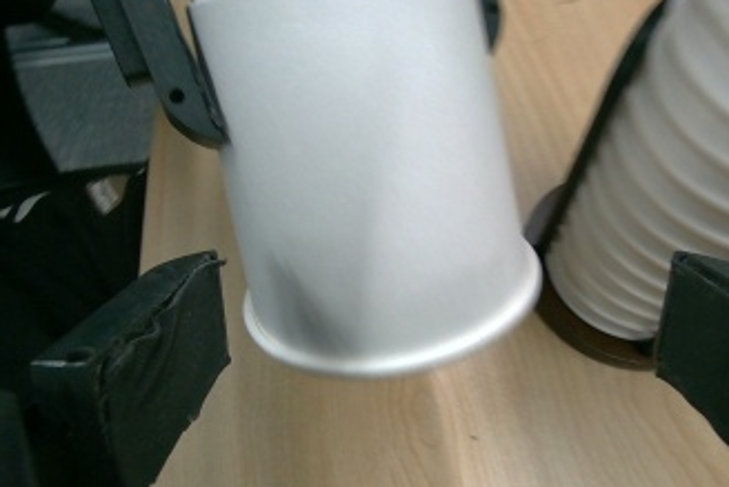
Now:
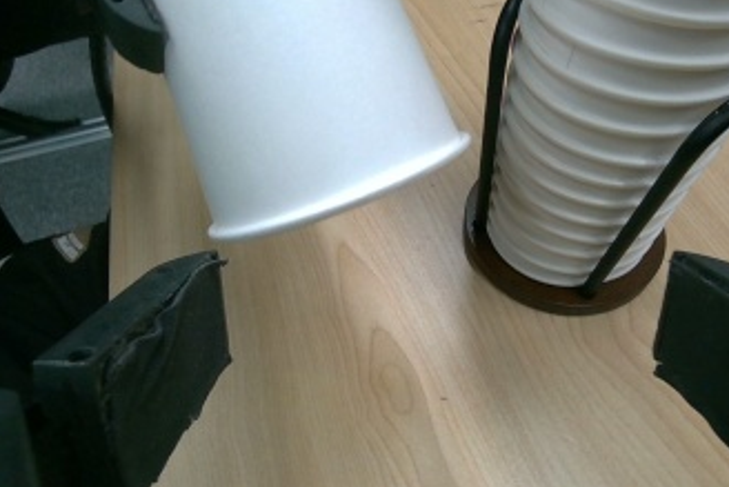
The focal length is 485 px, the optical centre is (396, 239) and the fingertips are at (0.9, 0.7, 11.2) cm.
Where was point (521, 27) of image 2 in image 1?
[652, 71]
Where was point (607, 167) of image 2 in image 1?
[712, 247]
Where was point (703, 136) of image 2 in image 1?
out of view
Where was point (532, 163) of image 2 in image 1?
[619, 214]
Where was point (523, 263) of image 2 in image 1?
[581, 306]
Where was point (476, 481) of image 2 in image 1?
out of view
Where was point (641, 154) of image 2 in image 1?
out of view
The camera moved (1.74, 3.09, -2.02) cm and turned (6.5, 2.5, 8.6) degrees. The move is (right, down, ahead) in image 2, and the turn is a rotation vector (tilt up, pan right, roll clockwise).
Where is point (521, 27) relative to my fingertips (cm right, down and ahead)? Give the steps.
Same point in image 1: (652, 71)
Lens distortion: small
With the camera's turn undone = (652, 71) rotated by (-6.5, -2.5, -8.6) degrees = (595, 101)
Shift in x = 595 - 521 = 74 px
Pixels from centre = 595 - 396 = 199 px
Depth = (focal length * move right - pixels from centre * move ahead) / shift = (485 * 1.74 - 199 * (-2.02)) / 74 = (843.9 - (-401.98)) / 74 = 1245.88 / 74 = 16.8 cm
Right of the camera = (x - centre x) * depth / focal length = (521 - 396) * 16.8 / 485 = 4.3 cm
Down from the camera = (y - centre y) * depth / focal length = (27 - 239) * 16.8 / 485 = -7.3 cm
Offset = (right, down, depth) - fingertips = (4.3, -7.3, 16.8) - (0.9, 0.7, 11.2) = (3.4, -8.0, 5.6) cm
Is that point where the fingertips would close? no
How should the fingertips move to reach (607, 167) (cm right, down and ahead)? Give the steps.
Same point in image 1: (712, 247)
Lens distortion: small
With the camera's turn undone = (712, 247) rotated by (-6.5, -2.5, -8.6) degrees = (685, 256)
Shift in y = 256 - 167 = 89 px
Pixels from centre = 256 - 239 = 17 px
Depth = (focal length * move down - pixels from centre * move ahead) / shift = (485 * 3.09 - 17 * (-2.02)) / 89 = (1498.65 - (-34.34)) / 89 = 1532.99 / 89 = 17.2 cm
Right of the camera = (x - centre x) * depth / focal length = (607 - 396) * 17.2 / 485 = 7.5 cm
Down from the camera = (y - centre y) * depth / focal length = (167 - 239) * 17.2 / 485 = -2.6 cm
Offset = (right, down, depth) - fingertips = (7.5, -2.6, 17.2) - (0.9, 0.7, 11.2) = (6.6, -3.3, 6.0) cm
Is that point where the fingertips would close? no
